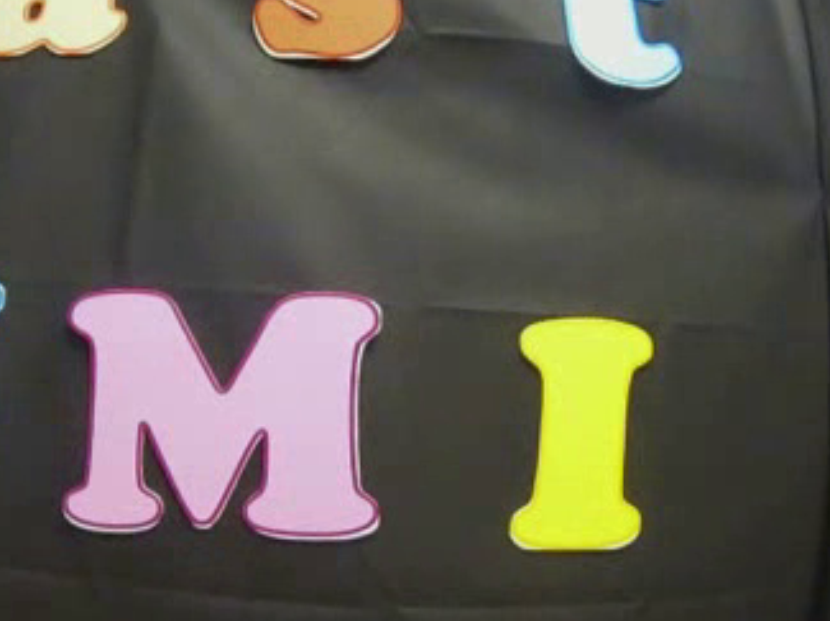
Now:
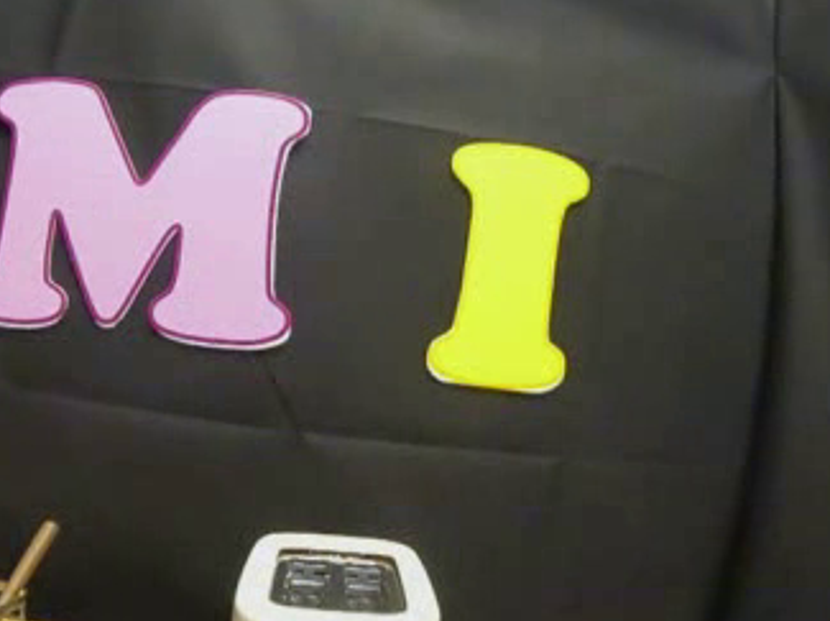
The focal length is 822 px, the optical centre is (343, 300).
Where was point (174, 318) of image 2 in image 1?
[267, 516]
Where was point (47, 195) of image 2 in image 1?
[131, 407]
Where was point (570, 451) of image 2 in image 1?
[648, 595]
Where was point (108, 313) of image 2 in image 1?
[203, 515]
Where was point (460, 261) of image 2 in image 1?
[535, 437]
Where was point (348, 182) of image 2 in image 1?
[422, 374]
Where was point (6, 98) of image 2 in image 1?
[80, 311]
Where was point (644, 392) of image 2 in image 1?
[715, 533]
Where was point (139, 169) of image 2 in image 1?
[219, 378]
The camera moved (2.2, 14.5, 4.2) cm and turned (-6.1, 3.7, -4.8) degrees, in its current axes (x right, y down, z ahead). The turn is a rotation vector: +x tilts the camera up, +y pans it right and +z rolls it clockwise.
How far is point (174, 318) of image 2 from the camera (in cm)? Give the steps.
Same point in image 1: (267, 516)
Lens distortion: too large to triangulate
Depth by eye ~ 88.9 cm
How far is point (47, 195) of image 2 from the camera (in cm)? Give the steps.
Same point in image 1: (131, 407)
Lens distortion: too large to triangulate
Depth by eye ~ 87.9 cm
